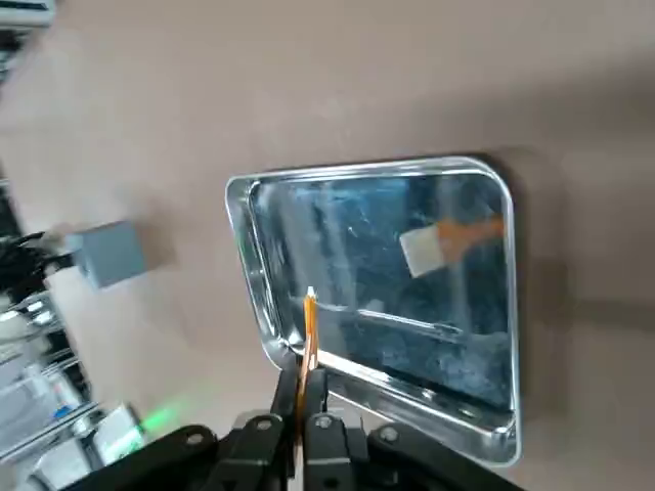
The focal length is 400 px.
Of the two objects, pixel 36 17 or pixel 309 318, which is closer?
pixel 309 318

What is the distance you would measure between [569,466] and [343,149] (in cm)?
25.4

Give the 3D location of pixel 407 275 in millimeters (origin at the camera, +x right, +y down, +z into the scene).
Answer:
(56, 20, 284)

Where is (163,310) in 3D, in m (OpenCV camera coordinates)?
(-0.284, 0.109, 0.678)

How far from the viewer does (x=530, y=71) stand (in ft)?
0.626

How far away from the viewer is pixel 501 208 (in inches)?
8.66

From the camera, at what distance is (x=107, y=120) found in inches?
22.51

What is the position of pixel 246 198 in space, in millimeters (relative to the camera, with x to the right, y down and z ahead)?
(-79, -46, 378)

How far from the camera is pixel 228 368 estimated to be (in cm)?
56.6

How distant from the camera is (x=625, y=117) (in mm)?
172

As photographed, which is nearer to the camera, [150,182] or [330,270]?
[330,270]

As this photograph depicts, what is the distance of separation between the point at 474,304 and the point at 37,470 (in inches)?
49.60

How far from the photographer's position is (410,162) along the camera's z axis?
234mm

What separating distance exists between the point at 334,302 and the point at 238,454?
26.4 centimetres

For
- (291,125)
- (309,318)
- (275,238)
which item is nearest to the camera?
(309,318)

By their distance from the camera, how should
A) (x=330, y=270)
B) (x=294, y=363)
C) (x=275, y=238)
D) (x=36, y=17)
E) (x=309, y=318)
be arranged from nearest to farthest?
(x=309, y=318) < (x=330, y=270) < (x=275, y=238) < (x=294, y=363) < (x=36, y=17)

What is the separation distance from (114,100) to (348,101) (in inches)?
16.42

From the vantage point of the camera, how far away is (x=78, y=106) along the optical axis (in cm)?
63.9

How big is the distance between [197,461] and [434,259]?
0.201 metres

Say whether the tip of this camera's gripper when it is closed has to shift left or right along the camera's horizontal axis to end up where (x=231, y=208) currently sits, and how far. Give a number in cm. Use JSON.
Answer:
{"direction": "left", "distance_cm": 8.3}

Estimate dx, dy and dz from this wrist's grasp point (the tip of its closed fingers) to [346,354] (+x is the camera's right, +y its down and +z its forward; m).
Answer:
(0.025, 0.045, 0.210)

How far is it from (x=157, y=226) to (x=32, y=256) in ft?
0.815

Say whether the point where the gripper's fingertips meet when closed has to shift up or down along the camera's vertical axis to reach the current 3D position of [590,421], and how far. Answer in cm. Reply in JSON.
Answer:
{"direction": "down", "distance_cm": 4.7}

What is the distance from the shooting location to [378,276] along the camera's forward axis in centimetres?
30.5

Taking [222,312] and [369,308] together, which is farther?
[222,312]

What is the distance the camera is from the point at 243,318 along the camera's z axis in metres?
0.483

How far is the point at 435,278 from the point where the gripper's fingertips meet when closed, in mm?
142
